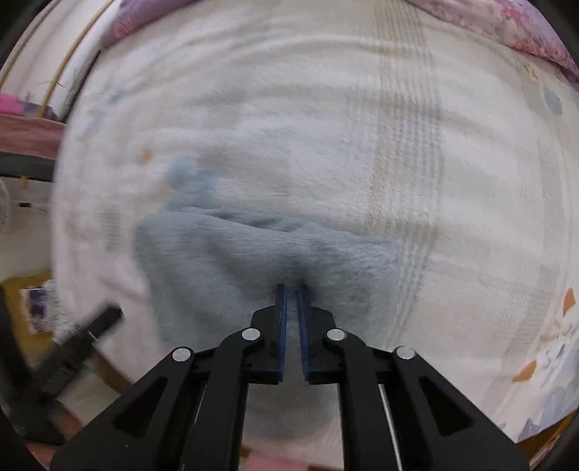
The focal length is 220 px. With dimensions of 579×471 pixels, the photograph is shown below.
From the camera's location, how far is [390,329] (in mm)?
167

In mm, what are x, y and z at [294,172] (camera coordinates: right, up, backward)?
(5, 59, -199)

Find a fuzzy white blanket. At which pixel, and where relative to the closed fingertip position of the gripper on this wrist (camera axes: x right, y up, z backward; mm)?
[325,144], offset (33, 120, -61)

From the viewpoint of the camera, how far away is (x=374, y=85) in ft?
0.582

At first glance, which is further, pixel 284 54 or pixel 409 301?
pixel 284 54

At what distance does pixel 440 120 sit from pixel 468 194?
7.5cm

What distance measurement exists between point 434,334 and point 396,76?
0.257 m

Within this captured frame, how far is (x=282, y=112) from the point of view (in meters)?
0.205

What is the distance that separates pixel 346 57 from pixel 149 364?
512 millimetres

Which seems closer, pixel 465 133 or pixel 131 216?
pixel 465 133

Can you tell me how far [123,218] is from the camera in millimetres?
285

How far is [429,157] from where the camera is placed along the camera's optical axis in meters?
0.159

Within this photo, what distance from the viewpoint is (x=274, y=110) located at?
0.682 ft

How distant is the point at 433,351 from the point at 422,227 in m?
0.115

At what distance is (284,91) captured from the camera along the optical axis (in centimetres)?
20.5

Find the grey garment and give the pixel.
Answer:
[235, 261]

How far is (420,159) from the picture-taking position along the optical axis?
0.161 m

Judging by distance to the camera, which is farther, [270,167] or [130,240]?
[130,240]

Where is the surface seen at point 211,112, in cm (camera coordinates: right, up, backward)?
(-9.6, 15.4, -23.5)
